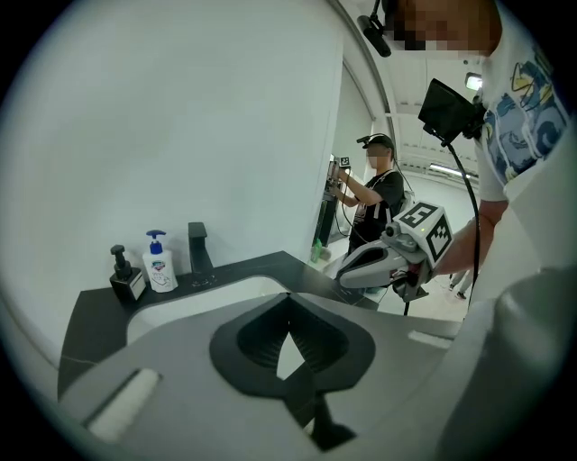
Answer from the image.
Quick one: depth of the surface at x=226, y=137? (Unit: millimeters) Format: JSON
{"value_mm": 336}
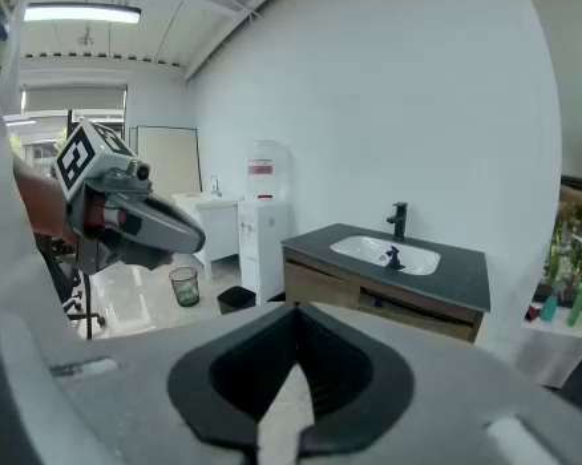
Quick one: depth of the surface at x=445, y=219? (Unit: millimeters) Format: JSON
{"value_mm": 762}
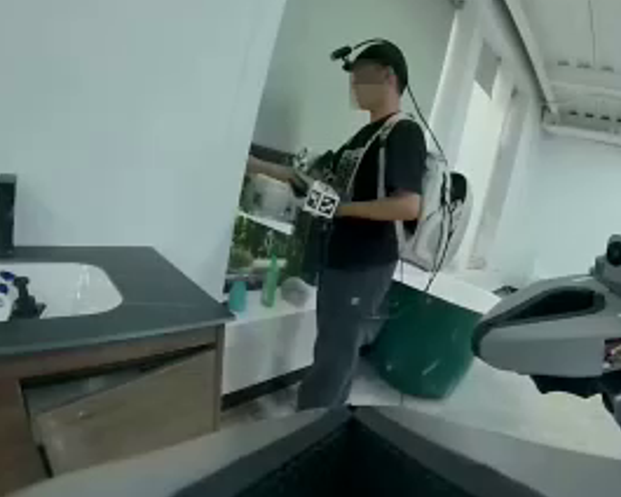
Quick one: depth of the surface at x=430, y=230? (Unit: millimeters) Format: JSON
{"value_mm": 1070}
